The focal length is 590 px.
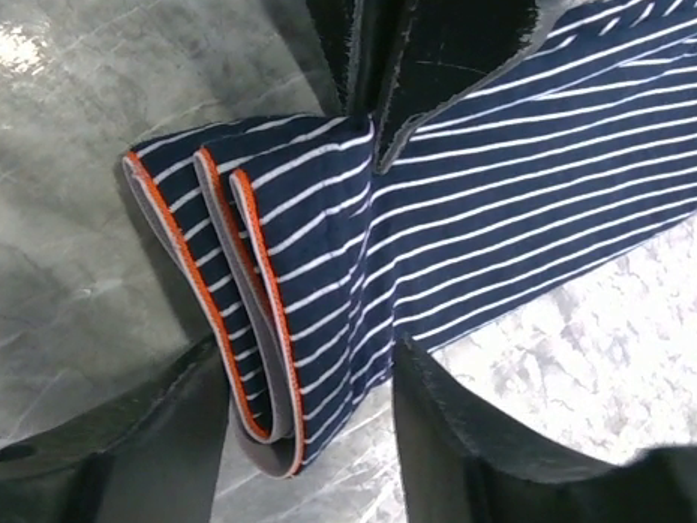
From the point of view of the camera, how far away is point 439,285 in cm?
17.7

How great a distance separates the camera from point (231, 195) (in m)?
0.114

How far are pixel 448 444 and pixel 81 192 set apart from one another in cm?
9.5

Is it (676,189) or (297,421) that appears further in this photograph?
(676,189)

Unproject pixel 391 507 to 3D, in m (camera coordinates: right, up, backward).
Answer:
(0.014, -0.081, -0.192)

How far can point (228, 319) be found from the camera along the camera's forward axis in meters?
0.123

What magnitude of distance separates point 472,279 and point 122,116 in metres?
0.111

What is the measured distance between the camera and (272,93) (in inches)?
5.91

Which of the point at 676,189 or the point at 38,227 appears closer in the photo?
the point at 38,227

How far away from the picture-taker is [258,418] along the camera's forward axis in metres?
0.132

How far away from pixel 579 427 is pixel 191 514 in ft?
0.617

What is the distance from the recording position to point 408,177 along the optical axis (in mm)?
166

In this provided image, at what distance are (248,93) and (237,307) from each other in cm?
5.6

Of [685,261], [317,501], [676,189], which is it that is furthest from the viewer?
[685,261]

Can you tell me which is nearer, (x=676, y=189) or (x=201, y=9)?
(x=201, y=9)

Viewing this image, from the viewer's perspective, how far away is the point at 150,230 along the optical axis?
0.137 metres

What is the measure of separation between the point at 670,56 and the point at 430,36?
15.3cm

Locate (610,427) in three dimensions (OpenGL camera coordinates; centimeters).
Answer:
(11.5, -7.3, -25.9)

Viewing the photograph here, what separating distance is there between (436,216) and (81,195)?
95 millimetres

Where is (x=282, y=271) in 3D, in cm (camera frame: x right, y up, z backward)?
(-1.3, -0.2, -11.4)

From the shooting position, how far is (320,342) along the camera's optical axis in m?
0.123

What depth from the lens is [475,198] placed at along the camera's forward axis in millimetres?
179

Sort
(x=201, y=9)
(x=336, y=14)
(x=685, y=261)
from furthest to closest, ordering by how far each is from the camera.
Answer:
(x=685, y=261)
(x=201, y=9)
(x=336, y=14)
